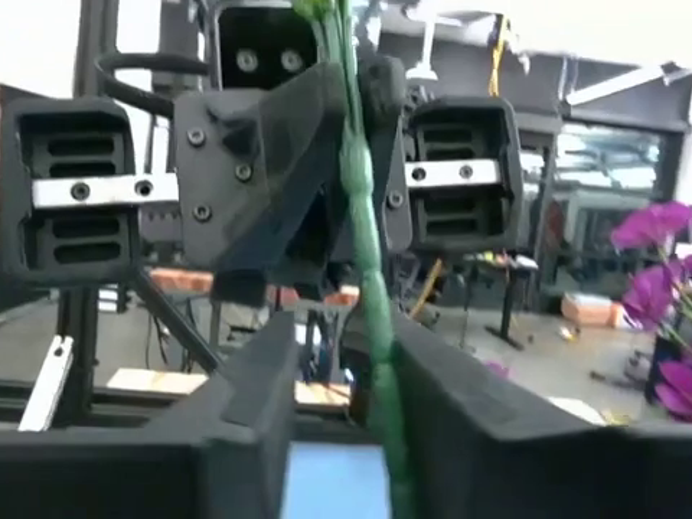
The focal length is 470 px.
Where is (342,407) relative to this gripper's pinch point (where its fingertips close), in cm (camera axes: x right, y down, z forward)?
(-0.6, 17.8, 51.4)

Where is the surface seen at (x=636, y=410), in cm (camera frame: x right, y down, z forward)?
(180.3, 94.0, 307.2)

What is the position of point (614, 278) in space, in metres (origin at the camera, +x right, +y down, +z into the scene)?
(2.819, 0.204, 5.169)

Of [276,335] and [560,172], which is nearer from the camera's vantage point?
[276,335]

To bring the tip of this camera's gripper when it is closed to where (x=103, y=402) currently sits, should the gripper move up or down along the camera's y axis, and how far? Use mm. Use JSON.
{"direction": "down", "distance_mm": 163}

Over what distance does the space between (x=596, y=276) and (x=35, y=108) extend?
5.722 metres

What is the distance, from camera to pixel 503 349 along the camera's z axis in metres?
4.071

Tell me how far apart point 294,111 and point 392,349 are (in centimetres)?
5.7

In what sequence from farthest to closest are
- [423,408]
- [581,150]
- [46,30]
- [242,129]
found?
[581,150] > [46,30] > [242,129] > [423,408]

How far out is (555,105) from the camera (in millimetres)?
4704

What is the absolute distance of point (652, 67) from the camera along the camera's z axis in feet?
14.250

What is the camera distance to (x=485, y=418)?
0.064 meters

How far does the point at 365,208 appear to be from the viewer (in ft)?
0.321

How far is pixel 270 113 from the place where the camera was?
0.118 metres

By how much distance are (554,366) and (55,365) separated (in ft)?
12.659

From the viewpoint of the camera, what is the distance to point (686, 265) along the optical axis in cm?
24.0

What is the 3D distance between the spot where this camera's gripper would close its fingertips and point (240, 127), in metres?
0.072

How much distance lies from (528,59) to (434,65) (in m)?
1.068

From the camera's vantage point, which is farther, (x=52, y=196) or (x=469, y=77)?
(x=469, y=77)

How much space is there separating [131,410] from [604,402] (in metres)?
3.299

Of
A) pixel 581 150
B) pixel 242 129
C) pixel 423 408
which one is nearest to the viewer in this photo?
pixel 423 408

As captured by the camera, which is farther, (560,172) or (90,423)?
(560,172)

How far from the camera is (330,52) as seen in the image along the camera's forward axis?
102 millimetres

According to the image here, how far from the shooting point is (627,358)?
14.011 ft

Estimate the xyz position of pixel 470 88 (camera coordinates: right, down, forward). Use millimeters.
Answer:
(1137, -1573, 4392)

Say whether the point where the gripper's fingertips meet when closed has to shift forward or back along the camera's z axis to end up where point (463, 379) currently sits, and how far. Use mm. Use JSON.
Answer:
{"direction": "back", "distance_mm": 36}

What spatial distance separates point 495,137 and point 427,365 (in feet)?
0.454
